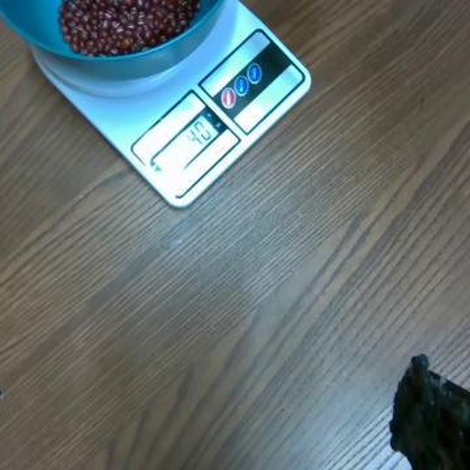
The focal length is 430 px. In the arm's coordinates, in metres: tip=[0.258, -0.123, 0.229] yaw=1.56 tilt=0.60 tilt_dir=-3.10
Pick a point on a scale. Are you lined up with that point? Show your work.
Scale: at (182, 118)
Where the gripper would land, going straight down: (208, 321)
Gap right in the picture ~ -0.023 m
Gap up in the picture ~ 0.156 m
Picture right, in the arm's axes = (cos(yaw), sin(yaw)) = (cos(1.56), sin(1.56)) = (0.011, 1.000)
Picture up, in the arm's axes = (-sin(yaw), cos(yaw)) = (-1.000, 0.011)
Move = gap right * picture right + gap up * picture up = -0.023 * (0.011, 1.000) + 0.156 * (-1.000, 0.011) = (-0.156, -0.021) m
New position = tip + move = (0.258, -0.123) + (-0.156, -0.021) = (0.102, -0.144) m
Distance to move = sqrt((-0.156)**2 + (-0.021)**2) = 0.157 m
Lined up (within 0.02 m)? 0.157 >= 0.02, so no
